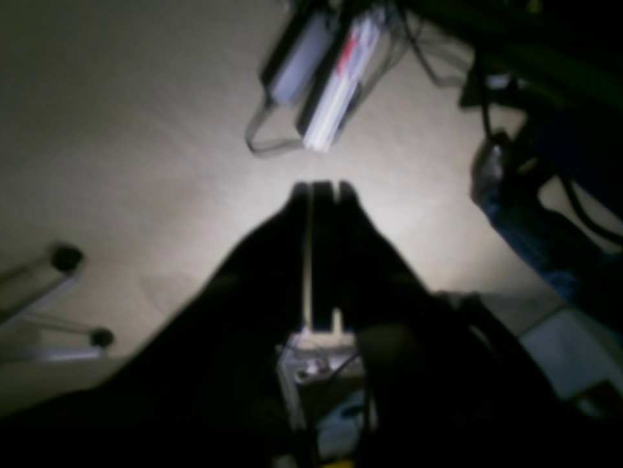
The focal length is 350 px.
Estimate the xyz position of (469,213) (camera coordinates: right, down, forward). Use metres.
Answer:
(0.570, -0.074, 1.252)

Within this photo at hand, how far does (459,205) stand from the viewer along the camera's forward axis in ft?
3.985

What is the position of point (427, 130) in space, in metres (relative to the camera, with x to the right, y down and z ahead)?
(0.323, -0.286, 0.967)

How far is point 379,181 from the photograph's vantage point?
3.460 feet

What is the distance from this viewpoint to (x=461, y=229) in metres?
1.313

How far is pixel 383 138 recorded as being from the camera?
3.117ft

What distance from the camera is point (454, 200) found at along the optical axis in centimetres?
119.5

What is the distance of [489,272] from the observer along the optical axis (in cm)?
157.3

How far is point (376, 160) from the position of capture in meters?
0.998

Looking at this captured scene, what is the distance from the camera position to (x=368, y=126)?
35.99 inches

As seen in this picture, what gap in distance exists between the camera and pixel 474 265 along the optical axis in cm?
150.3
